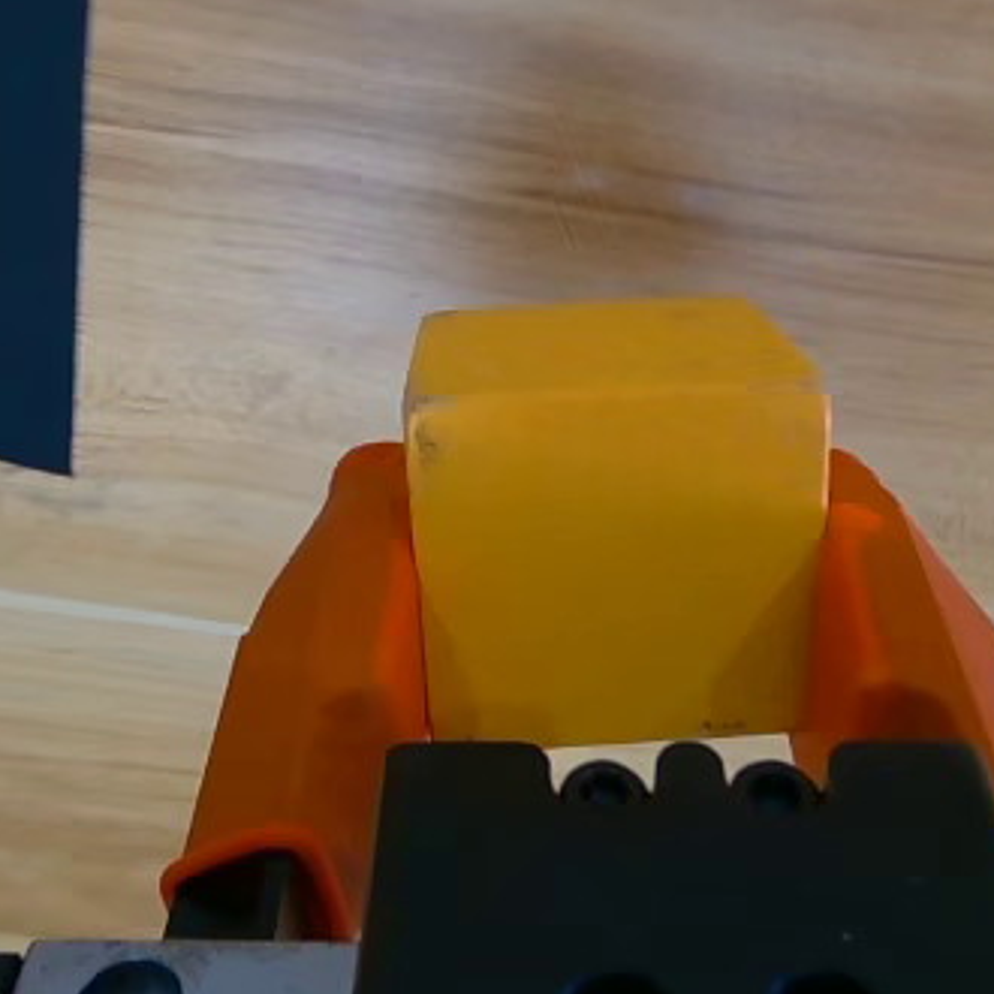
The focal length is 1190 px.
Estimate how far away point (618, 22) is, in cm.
19.4
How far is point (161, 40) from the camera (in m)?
0.194
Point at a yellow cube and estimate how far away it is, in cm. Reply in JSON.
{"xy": [618, 462], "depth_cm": 11.3}
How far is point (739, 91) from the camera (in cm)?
19.8
